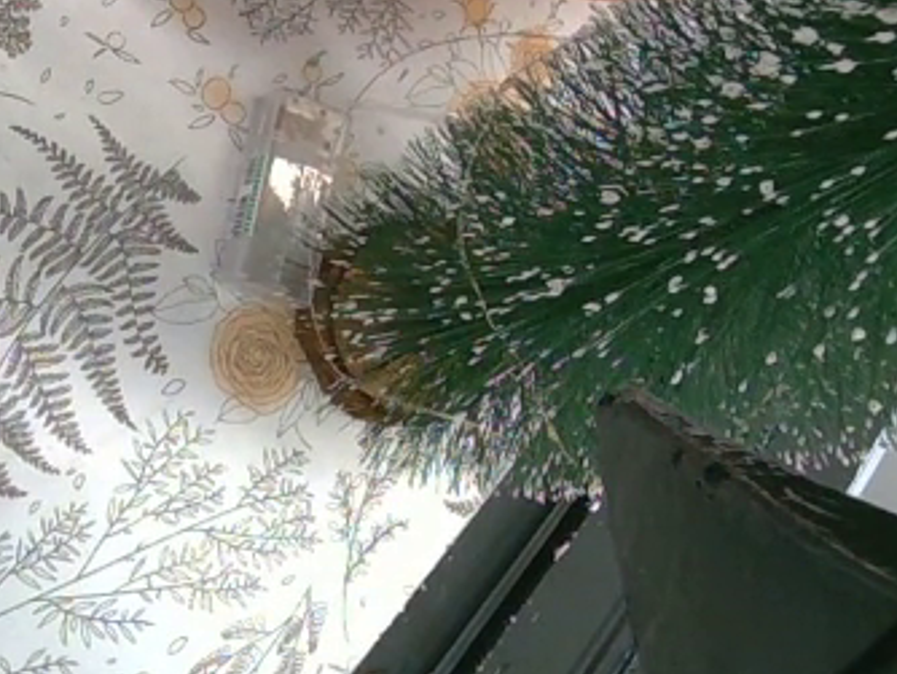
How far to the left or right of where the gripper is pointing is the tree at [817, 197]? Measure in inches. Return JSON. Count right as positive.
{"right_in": 3.5}
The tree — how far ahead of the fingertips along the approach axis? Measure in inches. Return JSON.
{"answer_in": 1.7}
